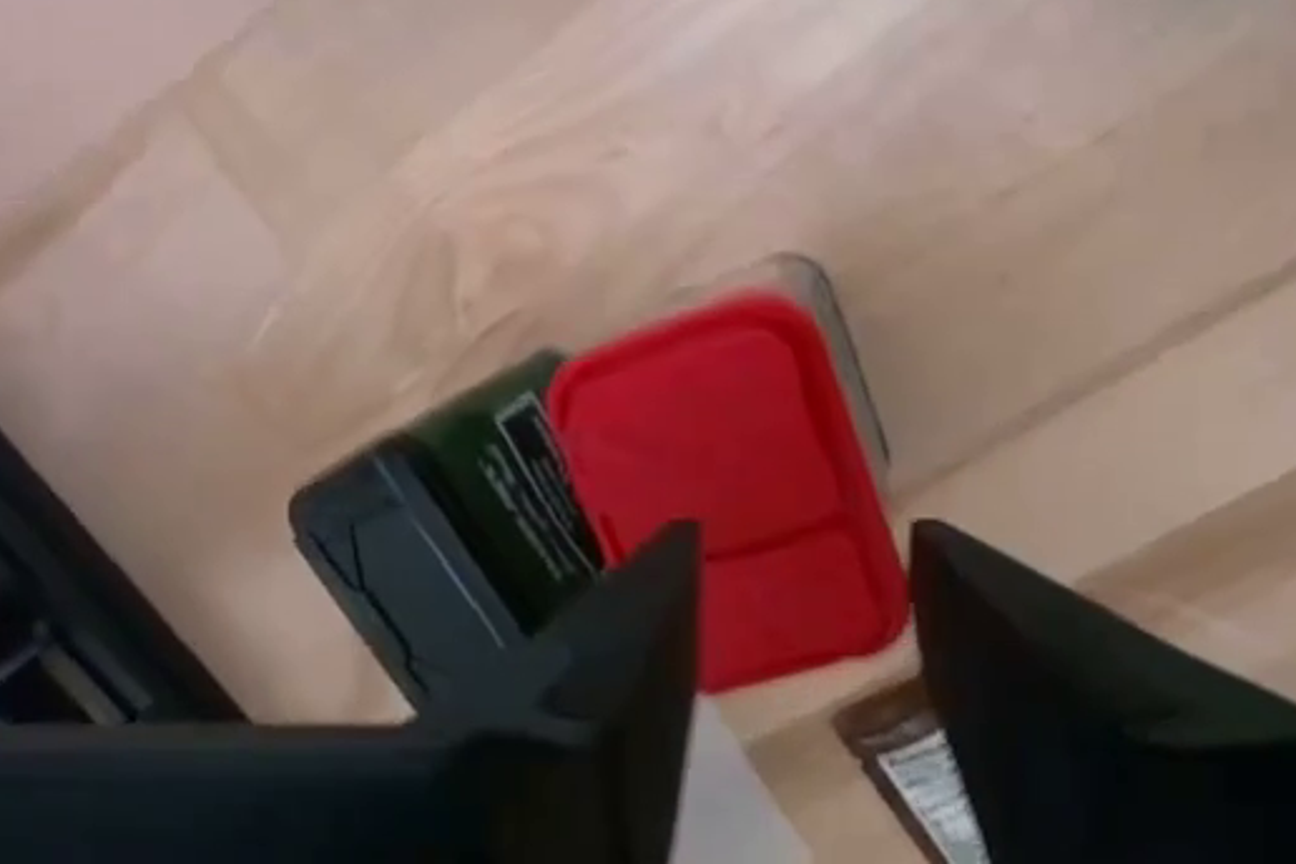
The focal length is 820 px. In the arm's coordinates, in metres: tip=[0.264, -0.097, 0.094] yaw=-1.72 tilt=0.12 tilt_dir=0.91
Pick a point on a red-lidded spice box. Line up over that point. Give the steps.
Red-lidded spice box: at (729, 483)
Going straight down, the gripper lands at: (800, 499)
Error right in the image ≈ -0.011 m
Error up in the image ≈ 0.002 m
Image right, in the arm's axes = (cos(yaw), sin(yaw)) = (cos(-1.72), sin(-1.72)) = (-0.149, -0.989)
Image up, in the arm's axes = (-sin(yaw), cos(yaw)) = (0.989, -0.149)
Move = error right · image right + error up · image up = -0.011 · (-0.149, -0.989) + 0.002 · (0.989, -0.149) = (0.004, 0.011) m
New position = tip + move = (0.264, -0.097) + (0.004, 0.011) = (0.268, -0.086) m
Length of the move = √(0.004² + 0.011²) = 0.012 m
Lined up before the move (within 0.02 m)? 0.012 < 0.02, so yes
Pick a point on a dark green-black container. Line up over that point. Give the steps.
Dark green-black container: at (428, 543)
Going straight down, the gripper lands at: (800, 499)
Error right in the image ≈ -0.066 m
Error up in the image ≈ -0.012 m
Image right, in the arm's axes = (cos(yaw), sin(yaw)) = (cos(-1.72), sin(-1.72)) = (-0.149, -0.989)
Image up, in the arm's axes = (-sin(yaw), cos(yaw)) = (0.989, -0.149)
Move = error right · image right + error up · image up = -0.066 · (-0.149, -0.989) + (-0.012) · (0.989, -0.149) = (-0.002, 0.067) m
New position = tip + move = (0.264, -0.097) + (-0.002, 0.067) = (0.262, -0.030) m
Length of the move = √((-0.002)² + 0.067²) = 0.067 m
Lined up before the move (within 0.02 m)? 0.067 ≥ 0.02, so no
